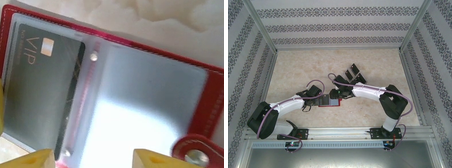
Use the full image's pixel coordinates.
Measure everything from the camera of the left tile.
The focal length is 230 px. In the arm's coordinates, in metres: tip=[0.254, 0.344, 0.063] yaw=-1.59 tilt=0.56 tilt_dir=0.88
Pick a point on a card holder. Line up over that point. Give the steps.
Card holder: pixel (149, 101)
Where the gripper would land: (131, 122)
Error right in the picture ≈ 0.011 m
Error up in the picture ≈ 0.014 m
Picture right, in the arm's axes = (cos(yaw), sin(yaw)) = (cos(-1.59), sin(-1.59)) = (-0.019, -1.000)
Picture up, in the arm's axes = (-sin(yaw), cos(yaw)) = (1.000, -0.019)
Move = error right × picture right + error up × picture up = 0.011 × (-0.019, -1.000) + 0.014 × (1.000, -0.019) = (0.014, -0.011) m
Goal = tip + move = (0.254, 0.344) + (0.014, -0.011) = (0.268, 0.333) m
Distance to move = √(0.014² + (-0.011)²) = 0.018 m
Already lined up (within 0.02 m)? 0.018 < 0.02, so yes
